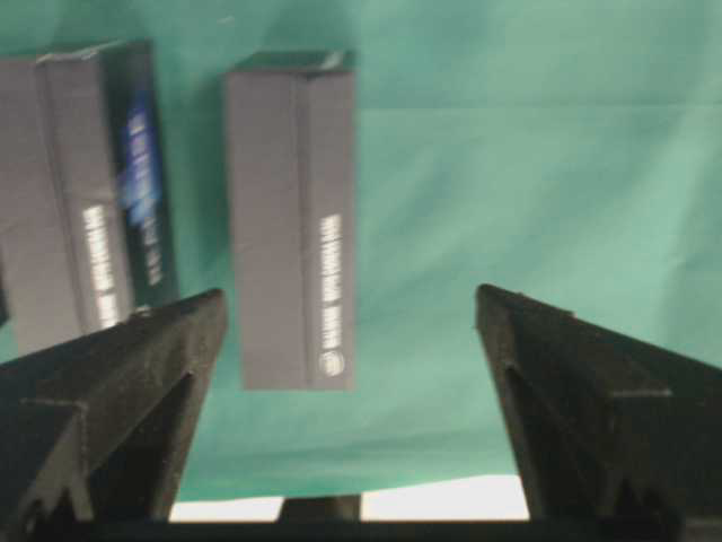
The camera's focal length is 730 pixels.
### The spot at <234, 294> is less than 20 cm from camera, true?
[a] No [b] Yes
a

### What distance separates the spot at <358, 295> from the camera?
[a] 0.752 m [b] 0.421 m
b

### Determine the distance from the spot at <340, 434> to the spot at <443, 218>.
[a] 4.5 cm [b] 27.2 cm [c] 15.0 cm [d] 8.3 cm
c

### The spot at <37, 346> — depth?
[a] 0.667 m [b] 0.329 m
b

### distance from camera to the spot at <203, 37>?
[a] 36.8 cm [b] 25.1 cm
a

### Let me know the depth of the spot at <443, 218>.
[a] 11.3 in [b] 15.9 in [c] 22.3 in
b

